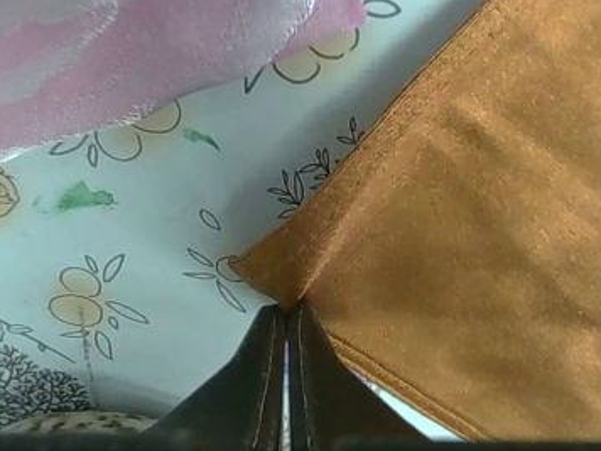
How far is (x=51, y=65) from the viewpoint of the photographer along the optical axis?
99 mm

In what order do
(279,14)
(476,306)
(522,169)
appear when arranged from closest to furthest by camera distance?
(279,14)
(522,169)
(476,306)

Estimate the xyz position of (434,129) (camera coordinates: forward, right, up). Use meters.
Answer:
(0.124, 0.025, 0.018)

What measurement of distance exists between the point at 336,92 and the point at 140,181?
0.044m

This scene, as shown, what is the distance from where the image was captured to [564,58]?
0.379 ft

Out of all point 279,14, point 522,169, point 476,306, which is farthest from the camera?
point 476,306

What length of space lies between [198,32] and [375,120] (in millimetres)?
41

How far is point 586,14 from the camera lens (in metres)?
0.111

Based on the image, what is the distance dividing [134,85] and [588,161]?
0.085 meters

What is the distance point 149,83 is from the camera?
102 millimetres

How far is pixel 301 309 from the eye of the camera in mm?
139

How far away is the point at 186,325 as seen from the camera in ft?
0.529

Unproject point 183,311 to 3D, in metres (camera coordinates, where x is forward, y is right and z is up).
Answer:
(0.158, -0.028, -0.021)

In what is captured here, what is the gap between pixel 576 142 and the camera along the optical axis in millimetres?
125

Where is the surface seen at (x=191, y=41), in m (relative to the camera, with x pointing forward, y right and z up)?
(0.098, -0.016, 0.027)

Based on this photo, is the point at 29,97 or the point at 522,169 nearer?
the point at 29,97

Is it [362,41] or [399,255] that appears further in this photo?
[399,255]

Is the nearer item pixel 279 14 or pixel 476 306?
pixel 279 14

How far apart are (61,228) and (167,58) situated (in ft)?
0.197

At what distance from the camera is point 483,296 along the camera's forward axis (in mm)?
147

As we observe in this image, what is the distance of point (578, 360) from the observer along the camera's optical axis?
0.515 feet

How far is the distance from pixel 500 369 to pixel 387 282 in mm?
39

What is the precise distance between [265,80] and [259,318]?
1.84 inches
